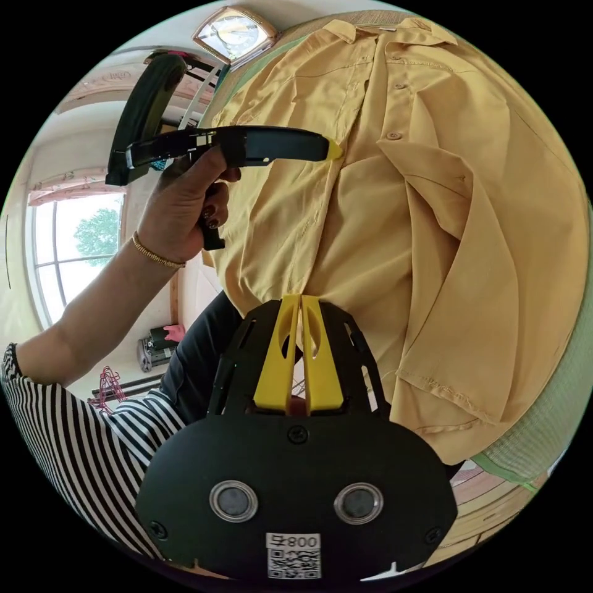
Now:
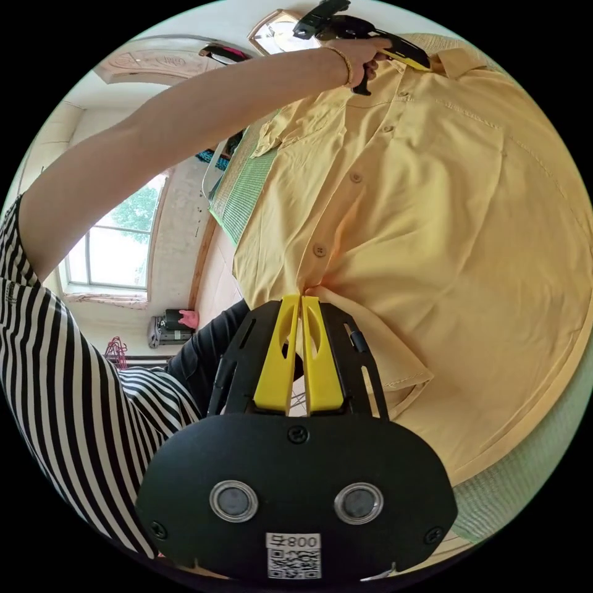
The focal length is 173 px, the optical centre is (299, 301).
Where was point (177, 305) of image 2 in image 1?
[160, 322]
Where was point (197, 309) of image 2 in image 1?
[182, 322]
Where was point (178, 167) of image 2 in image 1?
[134, 182]
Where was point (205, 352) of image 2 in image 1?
[190, 359]
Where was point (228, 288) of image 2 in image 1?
[207, 294]
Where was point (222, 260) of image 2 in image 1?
[195, 267]
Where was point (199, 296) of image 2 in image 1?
[181, 309]
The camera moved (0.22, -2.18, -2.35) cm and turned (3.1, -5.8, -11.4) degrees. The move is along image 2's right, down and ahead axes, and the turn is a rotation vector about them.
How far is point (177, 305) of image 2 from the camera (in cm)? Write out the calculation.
Same point in image 1: (160, 322)
Lens distortion: too large to triangulate
Depth by eye ≈ 273.3 cm
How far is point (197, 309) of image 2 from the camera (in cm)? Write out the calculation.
Same point in image 1: (182, 322)
Lens distortion: too large to triangulate
Depth by eye ≈ 278.4 cm
